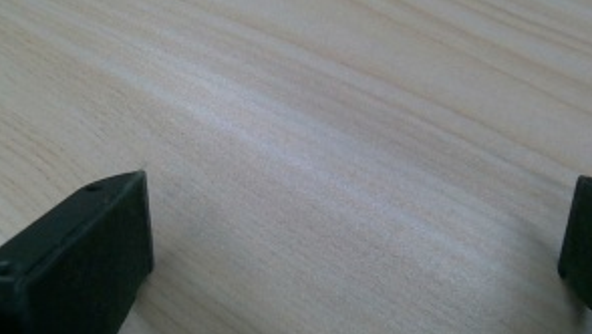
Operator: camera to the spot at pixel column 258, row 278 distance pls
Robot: 9.8 centimetres
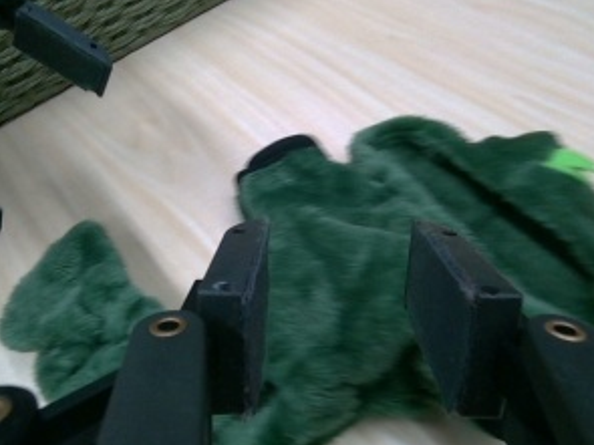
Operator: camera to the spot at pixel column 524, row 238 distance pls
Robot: 17.8 centimetres
